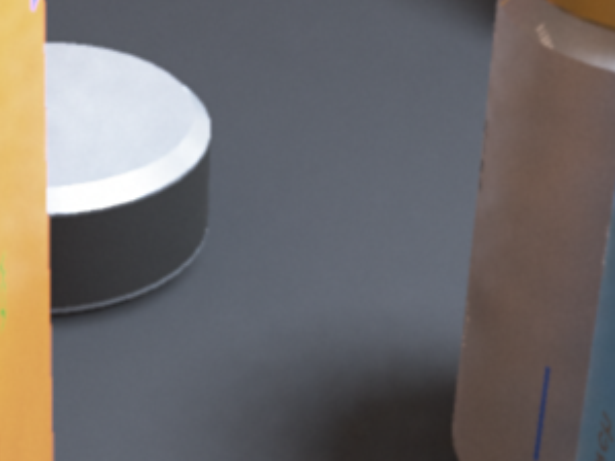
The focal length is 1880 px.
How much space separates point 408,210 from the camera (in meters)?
0.49

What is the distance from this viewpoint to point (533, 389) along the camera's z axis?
1.197 ft

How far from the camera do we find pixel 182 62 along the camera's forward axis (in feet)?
1.84

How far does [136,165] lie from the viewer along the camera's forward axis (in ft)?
1.43

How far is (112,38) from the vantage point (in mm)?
574

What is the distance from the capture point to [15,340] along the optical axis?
285 millimetres

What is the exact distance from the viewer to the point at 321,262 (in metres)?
0.47
